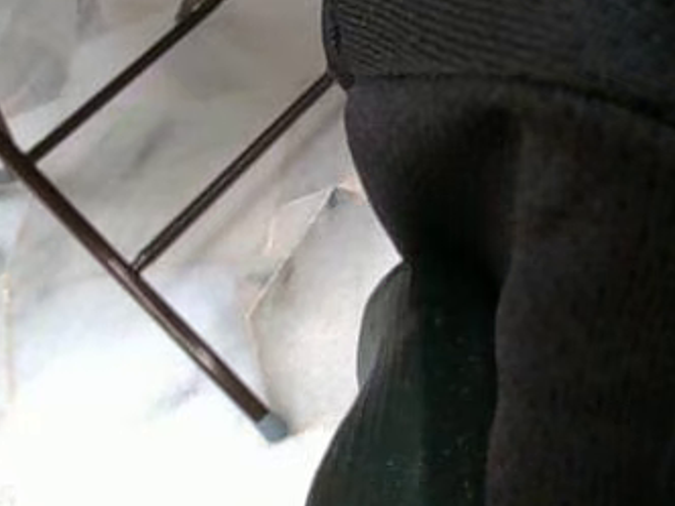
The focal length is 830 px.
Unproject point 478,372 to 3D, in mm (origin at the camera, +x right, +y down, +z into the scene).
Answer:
(11, 10, 66)

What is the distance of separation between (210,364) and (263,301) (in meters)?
0.142

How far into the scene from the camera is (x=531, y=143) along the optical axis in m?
0.057

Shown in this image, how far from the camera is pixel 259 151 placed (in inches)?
37.32

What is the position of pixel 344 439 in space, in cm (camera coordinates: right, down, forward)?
(0.1, 1.6, 7.0)

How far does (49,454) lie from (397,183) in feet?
3.155

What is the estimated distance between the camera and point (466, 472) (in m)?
0.061

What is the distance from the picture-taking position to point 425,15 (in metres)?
0.065

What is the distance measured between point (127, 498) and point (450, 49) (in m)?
0.903

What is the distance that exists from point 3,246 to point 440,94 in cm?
118.2

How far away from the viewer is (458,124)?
63 millimetres

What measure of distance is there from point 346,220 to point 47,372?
38.8 cm

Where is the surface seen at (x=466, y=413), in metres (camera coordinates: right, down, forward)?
(0.010, 0.013, 0.064)

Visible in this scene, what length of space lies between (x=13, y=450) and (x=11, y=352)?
130mm

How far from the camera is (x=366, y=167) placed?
0.080 m

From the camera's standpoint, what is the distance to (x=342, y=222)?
100.5cm

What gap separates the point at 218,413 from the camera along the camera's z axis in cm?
91.4

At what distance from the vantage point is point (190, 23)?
1.073m
